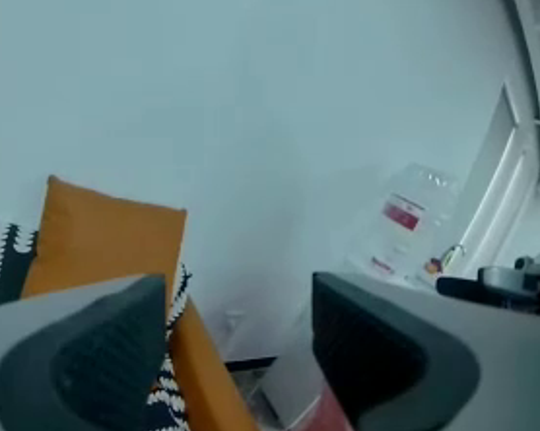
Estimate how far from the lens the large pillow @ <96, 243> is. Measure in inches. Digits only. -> 25.4
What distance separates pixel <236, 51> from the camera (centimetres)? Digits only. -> 69.9
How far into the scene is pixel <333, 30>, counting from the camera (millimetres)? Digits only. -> 824
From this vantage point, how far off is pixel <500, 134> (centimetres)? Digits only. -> 266.4
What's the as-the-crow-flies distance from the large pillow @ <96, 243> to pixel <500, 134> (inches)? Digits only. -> 141.8
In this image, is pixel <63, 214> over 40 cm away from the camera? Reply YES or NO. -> YES
